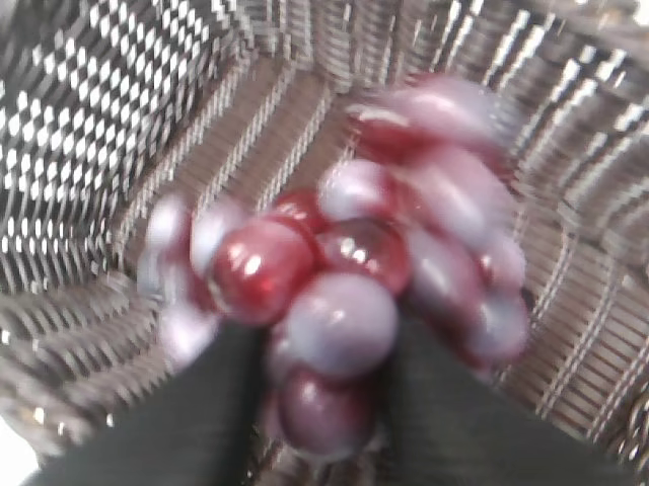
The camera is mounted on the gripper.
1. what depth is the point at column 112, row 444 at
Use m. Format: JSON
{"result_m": 0.064}
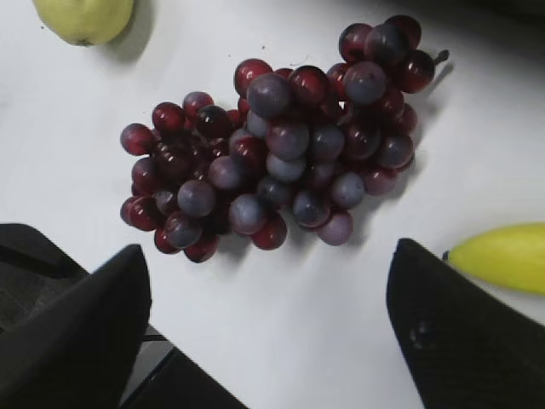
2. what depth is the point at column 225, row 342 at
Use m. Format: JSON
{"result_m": 0.254}
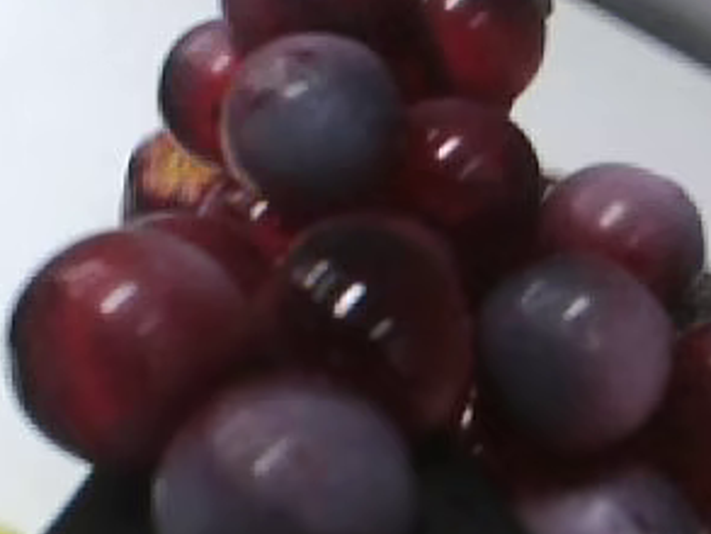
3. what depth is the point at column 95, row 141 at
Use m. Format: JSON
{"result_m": 0.536}
